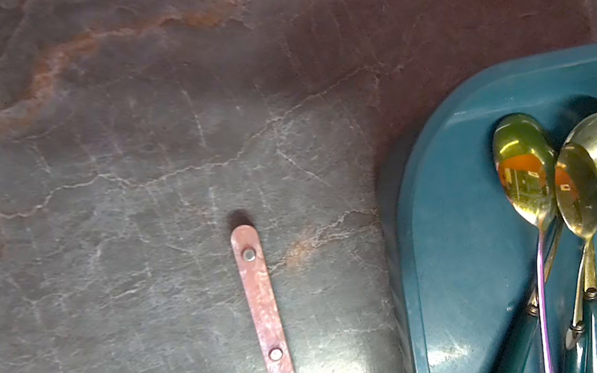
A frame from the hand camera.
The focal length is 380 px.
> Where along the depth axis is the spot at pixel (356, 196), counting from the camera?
0.182 m
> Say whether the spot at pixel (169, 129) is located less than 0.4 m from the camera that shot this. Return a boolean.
true
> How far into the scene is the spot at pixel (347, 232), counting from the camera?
0.183 m
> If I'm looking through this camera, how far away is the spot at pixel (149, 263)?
0.178 m
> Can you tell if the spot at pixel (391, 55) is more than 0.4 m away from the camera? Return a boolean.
false
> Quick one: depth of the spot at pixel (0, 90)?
0.169 m
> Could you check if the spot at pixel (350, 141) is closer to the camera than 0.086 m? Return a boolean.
false
